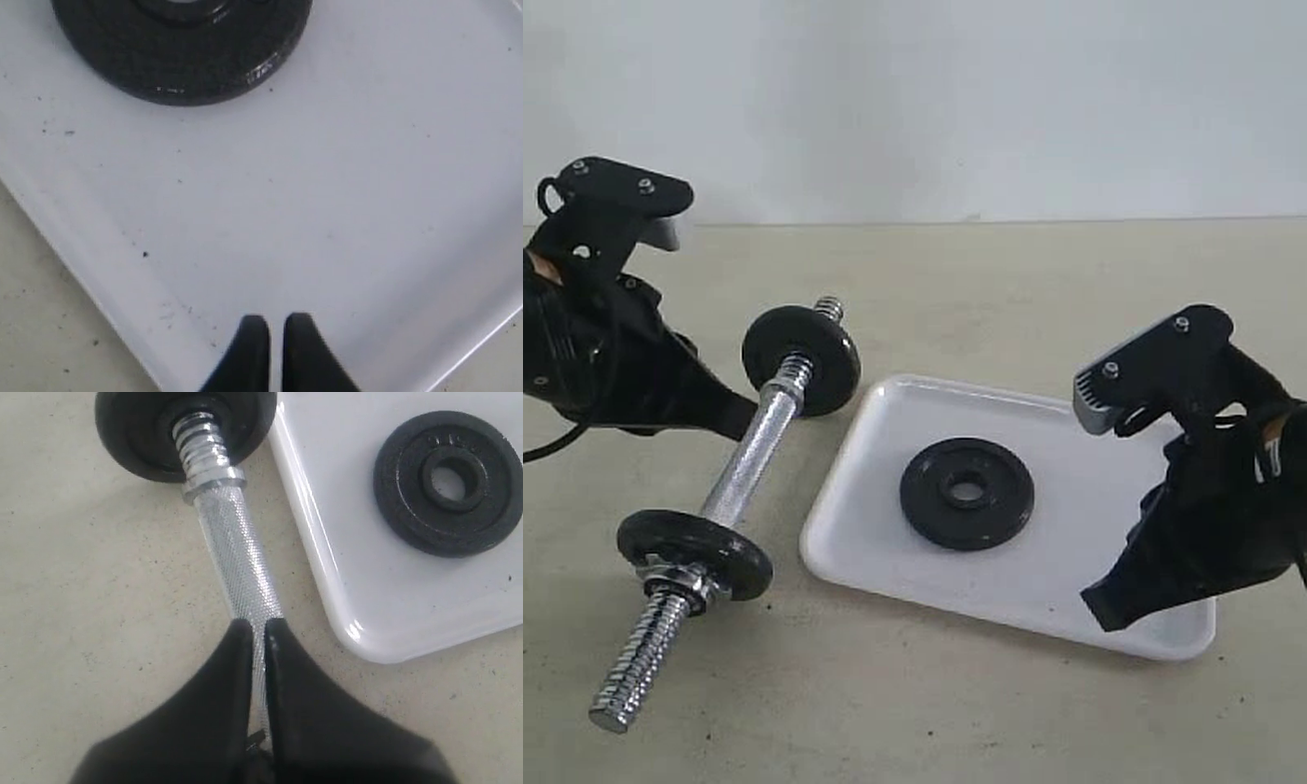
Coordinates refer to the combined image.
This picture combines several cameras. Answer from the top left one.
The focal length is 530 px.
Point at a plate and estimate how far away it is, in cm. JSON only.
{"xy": [181, 33], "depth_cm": 18.5}
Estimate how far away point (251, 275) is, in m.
0.187
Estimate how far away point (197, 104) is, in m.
0.187
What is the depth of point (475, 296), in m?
0.189
